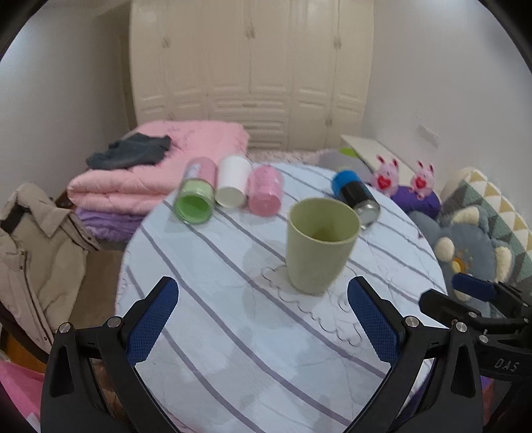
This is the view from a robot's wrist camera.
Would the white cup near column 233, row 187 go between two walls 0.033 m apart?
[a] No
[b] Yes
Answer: a
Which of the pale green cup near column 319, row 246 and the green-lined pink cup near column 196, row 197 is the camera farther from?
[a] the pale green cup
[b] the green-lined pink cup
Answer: b
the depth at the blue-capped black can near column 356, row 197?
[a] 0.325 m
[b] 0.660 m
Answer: a
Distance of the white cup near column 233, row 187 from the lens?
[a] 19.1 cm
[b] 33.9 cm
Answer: b
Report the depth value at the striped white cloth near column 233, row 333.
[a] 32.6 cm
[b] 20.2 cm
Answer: b
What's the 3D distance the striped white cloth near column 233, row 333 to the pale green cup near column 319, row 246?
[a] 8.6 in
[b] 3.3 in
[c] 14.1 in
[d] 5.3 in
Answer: d
